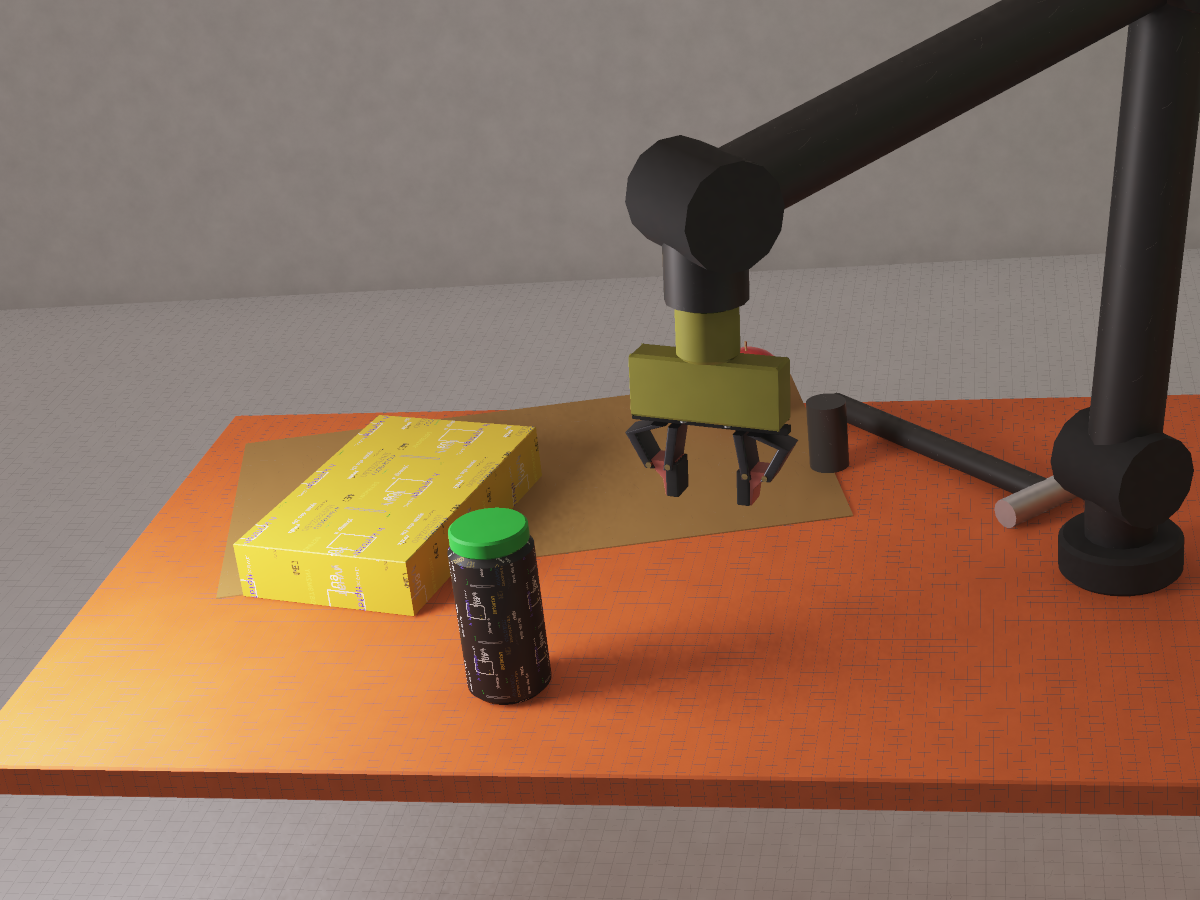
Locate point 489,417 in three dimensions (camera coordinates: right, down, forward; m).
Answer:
(-0.118, -0.035, 2.132)

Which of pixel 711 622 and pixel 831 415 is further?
pixel 831 415

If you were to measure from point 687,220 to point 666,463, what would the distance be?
0.209 metres

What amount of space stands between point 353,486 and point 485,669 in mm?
351

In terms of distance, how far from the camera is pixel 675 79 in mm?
4177

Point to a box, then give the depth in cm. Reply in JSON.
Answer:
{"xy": [385, 514], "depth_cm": 182.1}

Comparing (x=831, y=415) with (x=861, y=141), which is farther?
(x=831, y=415)

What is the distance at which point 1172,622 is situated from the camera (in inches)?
63.79

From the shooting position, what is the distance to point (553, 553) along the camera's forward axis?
1.836 meters

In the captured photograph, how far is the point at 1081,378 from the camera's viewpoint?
365.6 cm

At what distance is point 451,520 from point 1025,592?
1.677 ft

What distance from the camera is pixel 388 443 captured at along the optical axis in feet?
6.441

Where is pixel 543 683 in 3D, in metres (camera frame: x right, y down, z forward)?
(-0.046, 0.188, 1.613)

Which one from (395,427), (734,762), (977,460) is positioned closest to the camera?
(734,762)

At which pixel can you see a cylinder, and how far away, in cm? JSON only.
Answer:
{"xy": [827, 433], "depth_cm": 191.0}

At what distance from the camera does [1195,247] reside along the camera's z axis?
13.745 feet

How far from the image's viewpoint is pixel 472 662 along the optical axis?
1.599 meters

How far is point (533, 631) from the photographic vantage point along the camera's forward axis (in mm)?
1589

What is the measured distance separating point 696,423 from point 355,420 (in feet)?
2.568
